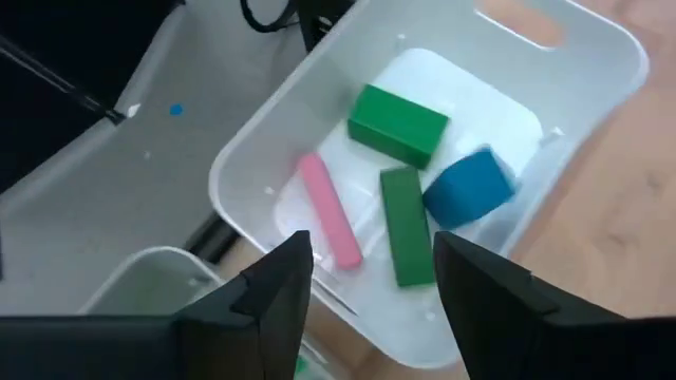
please estimate depth for the spot at pixel (618,155)
Report lengths in centimeters. Number only. 23.4
Is the blue block near (470,189) nearer to the camera than the green block near (397,125), or the other way round? blue block
What's the depth to the green bar near (404,228) (centimeters)? Number only. 20.8
From this vantage point, how far off is the spot at pixel (555,79) (centimeters)? Number only. 21.2
How far into the scene is the pink bar near (329,211), counting from the camera (centimeters)? Number only. 21.2
